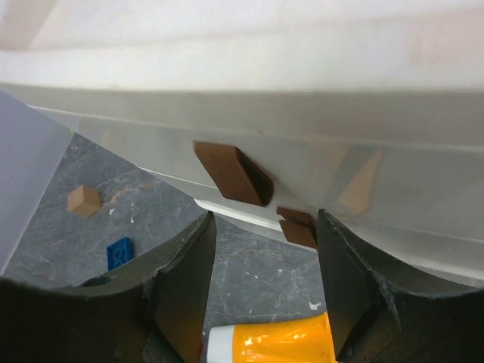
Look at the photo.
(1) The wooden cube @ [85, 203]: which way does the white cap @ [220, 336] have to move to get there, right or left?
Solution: left
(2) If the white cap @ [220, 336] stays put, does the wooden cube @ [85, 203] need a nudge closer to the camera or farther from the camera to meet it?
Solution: closer
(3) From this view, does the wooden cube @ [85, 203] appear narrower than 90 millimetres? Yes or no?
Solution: yes
